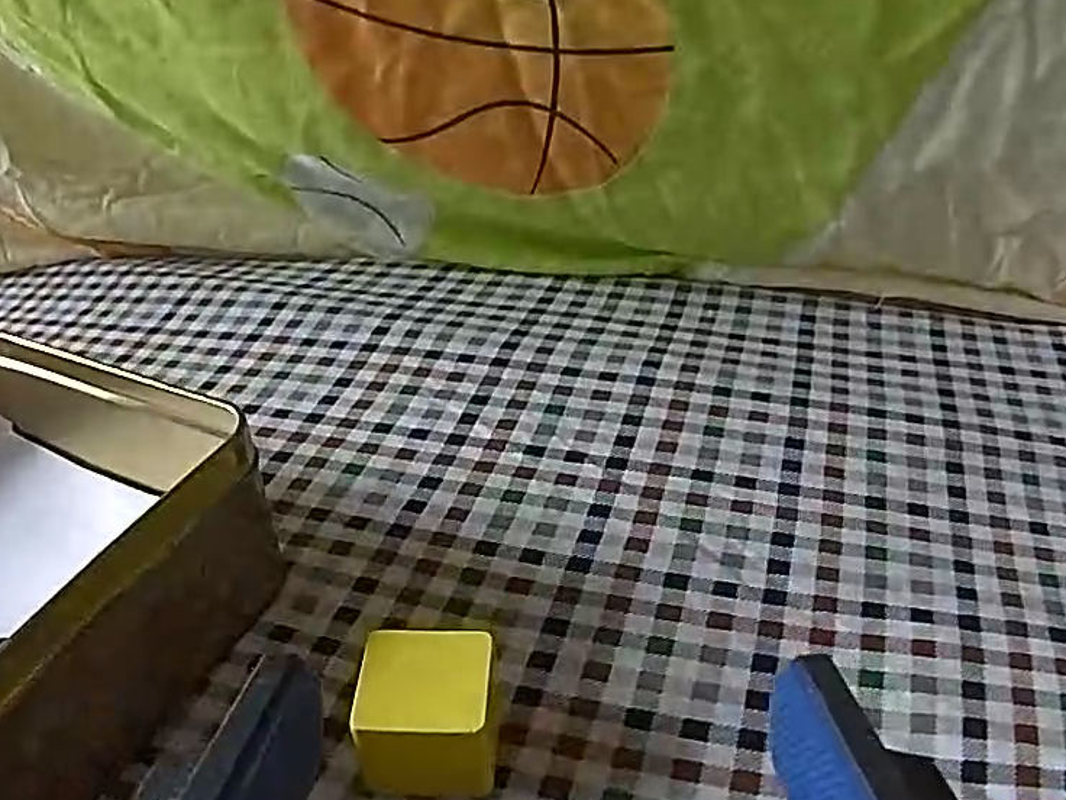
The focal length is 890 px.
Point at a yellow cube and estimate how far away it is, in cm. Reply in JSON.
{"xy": [427, 725], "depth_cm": 17.2}
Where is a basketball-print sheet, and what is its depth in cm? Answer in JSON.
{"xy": [474, 6], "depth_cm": 30.6}
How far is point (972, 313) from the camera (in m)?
0.36
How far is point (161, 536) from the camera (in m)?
0.19
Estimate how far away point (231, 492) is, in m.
0.21
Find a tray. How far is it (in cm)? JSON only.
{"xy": [97, 642], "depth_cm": 17.3}
